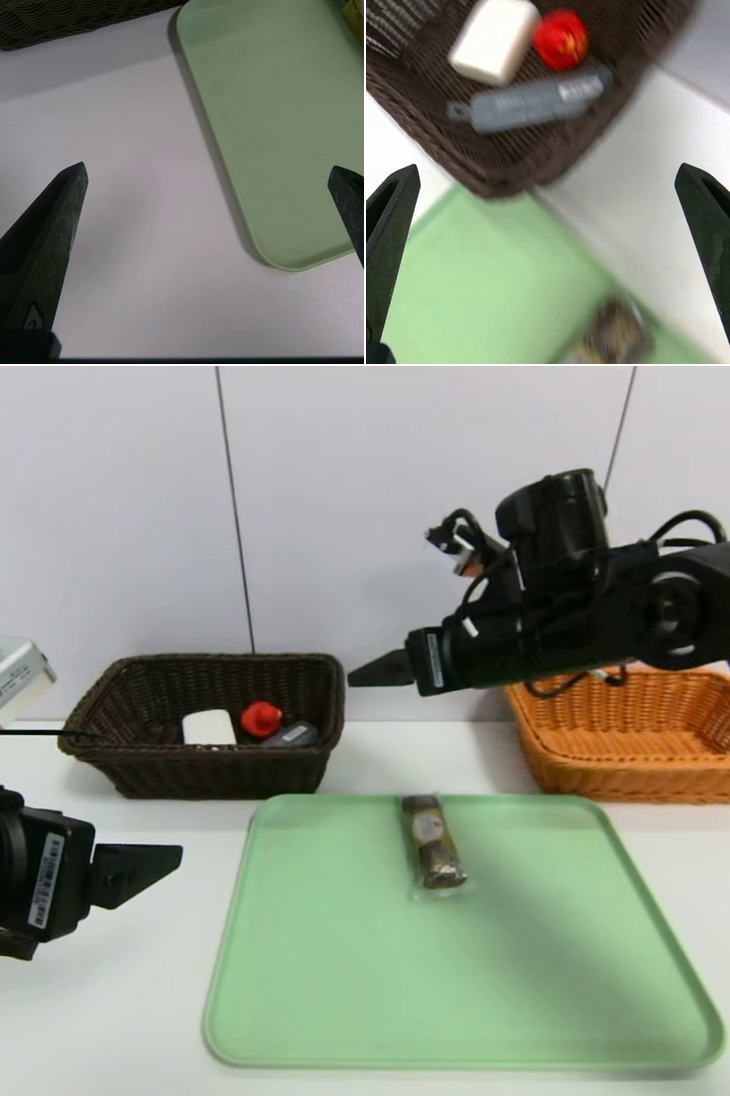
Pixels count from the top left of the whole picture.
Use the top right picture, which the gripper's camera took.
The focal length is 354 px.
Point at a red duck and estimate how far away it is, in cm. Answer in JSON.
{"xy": [560, 37], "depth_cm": 31.0}
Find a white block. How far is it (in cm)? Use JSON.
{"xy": [494, 38], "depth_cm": 32.6}
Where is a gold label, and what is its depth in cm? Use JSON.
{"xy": [614, 341], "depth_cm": 22.4}
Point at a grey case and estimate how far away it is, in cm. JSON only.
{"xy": [529, 103], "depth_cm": 30.3}
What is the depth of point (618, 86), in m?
0.208
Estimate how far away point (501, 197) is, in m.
0.209
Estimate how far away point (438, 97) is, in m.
0.350
